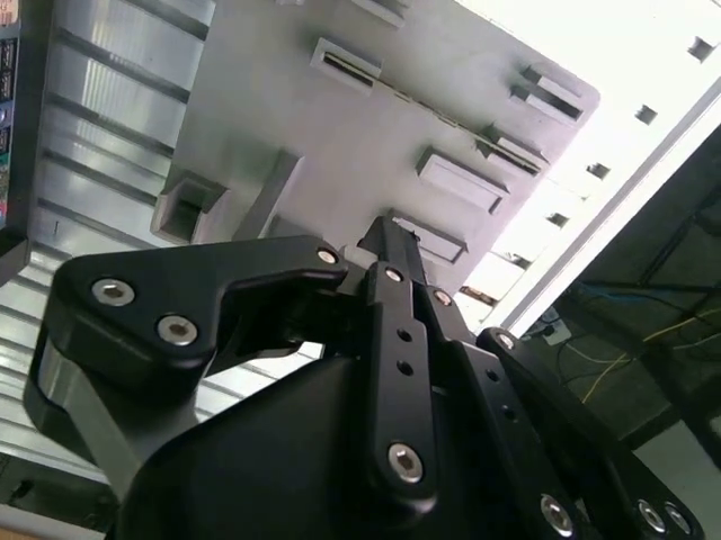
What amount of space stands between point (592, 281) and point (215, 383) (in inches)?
44.92

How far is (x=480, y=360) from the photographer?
10.0cm

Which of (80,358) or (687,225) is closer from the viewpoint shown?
(80,358)

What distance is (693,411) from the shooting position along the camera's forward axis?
3.737 ft

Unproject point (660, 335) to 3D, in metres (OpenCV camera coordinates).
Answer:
(0.916, 0.210, 1.340)

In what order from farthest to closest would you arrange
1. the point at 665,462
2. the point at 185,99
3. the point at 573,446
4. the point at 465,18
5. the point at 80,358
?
1. the point at 665,462
2. the point at 185,99
3. the point at 465,18
4. the point at 573,446
5. the point at 80,358

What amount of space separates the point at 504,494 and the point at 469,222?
24.6 centimetres

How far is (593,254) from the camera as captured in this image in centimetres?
31.8

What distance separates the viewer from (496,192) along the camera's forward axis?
278 mm

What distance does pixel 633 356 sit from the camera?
1.38 meters

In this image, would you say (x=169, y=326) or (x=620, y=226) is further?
(x=620, y=226)

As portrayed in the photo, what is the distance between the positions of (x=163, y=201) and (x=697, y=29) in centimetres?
31.4

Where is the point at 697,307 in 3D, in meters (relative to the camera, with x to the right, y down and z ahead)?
(0.980, 0.119, 1.276)

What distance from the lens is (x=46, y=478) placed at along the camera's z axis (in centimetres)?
207.1

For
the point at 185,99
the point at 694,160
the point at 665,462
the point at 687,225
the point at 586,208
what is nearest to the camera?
the point at 185,99

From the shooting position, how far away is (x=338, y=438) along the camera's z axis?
0.239 ft

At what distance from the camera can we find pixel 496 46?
24.5 cm

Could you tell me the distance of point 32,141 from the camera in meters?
0.27

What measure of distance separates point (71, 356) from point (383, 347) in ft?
0.18

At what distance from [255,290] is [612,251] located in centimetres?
129.5

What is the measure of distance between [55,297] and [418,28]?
23.3 centimetres

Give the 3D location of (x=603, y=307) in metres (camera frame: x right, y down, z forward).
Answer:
(0.713, 0.120, 1.293)

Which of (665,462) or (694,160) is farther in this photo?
(665,462)
